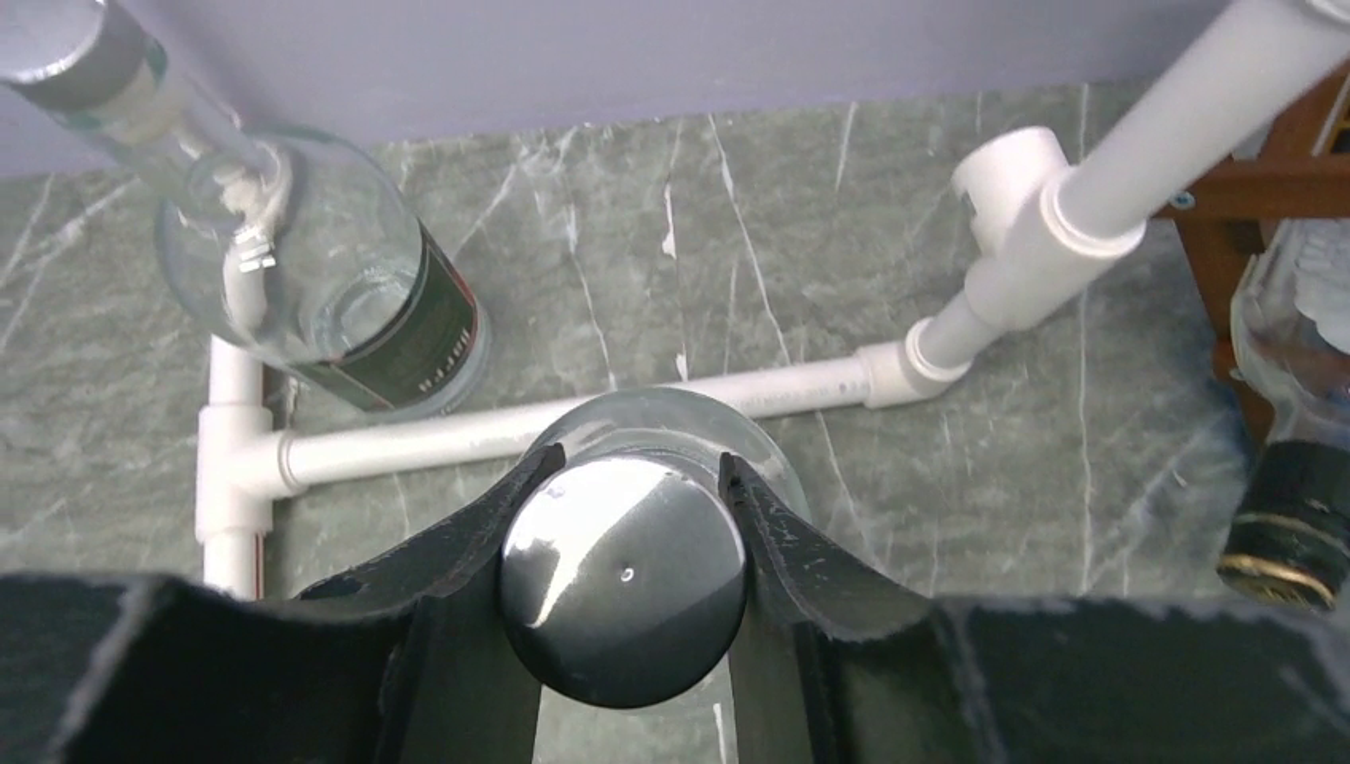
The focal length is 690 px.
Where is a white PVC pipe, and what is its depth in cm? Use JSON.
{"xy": [1272, 43], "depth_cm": 14.3}
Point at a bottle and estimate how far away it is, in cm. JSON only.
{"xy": [311, 274], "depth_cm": 24.8}
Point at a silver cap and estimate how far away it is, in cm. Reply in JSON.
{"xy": [621, 592], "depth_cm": 9.0}
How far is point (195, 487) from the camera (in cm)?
37.4
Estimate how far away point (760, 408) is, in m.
0.359
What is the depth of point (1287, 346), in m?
0.232
